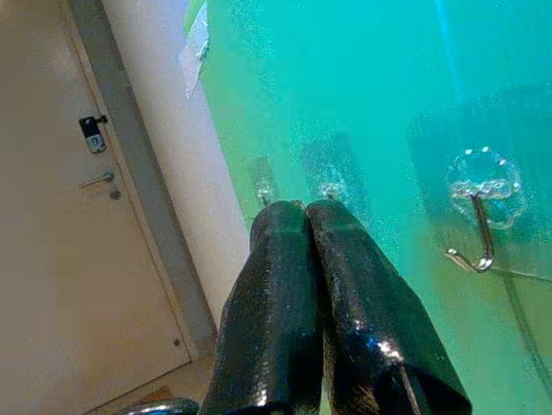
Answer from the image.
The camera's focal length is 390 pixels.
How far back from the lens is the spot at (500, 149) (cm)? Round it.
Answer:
11 centimetres
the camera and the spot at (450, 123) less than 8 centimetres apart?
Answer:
no
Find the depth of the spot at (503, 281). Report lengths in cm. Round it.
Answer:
12 centimetres
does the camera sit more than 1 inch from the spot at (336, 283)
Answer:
yes
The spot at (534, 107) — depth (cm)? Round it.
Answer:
10 centimetres
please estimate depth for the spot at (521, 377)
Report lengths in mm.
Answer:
128 millimetres
